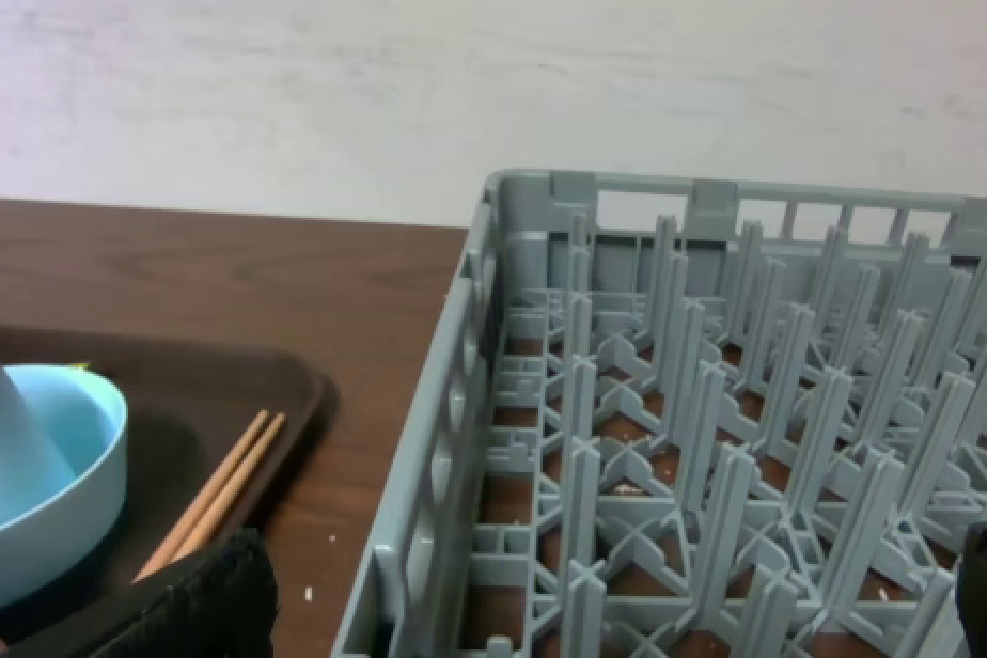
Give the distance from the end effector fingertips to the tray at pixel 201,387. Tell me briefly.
The tray at pixel 201,387 is 14.5 inches away.
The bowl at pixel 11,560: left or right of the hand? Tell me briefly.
Left, I think.
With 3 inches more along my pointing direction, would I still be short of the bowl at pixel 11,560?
yes
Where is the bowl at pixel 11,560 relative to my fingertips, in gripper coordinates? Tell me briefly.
You'd move 8.6 inches left, 4.3 inches down and 4.8 inches forward.
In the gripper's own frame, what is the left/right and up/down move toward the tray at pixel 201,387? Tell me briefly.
It's 8.9 inches left and 4.6 inches down.
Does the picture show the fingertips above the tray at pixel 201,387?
No.
